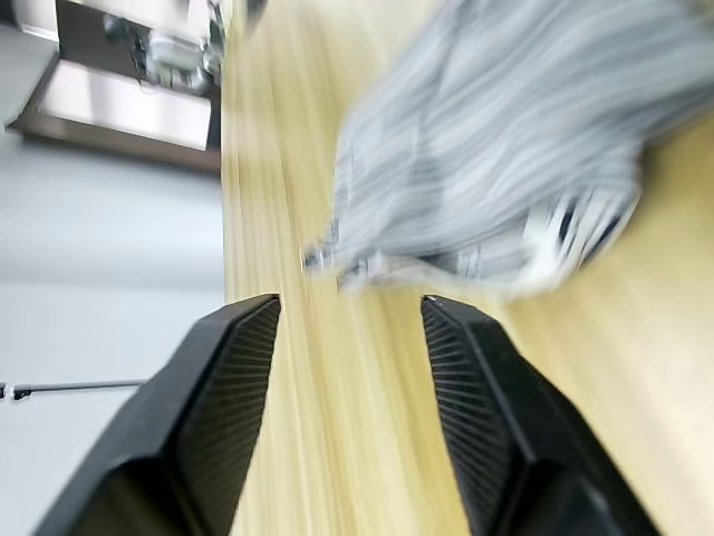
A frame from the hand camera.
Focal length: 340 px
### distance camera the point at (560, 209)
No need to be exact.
Somewhere near 16 centimeters.

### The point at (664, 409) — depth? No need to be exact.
I'd say 13 centimeters.

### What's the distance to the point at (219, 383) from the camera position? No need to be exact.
The depth is 6 centimeters.

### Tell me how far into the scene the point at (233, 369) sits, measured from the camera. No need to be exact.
Depth: 7 centimeters.

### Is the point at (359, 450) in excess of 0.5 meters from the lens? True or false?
false

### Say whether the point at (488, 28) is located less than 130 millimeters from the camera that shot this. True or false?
false

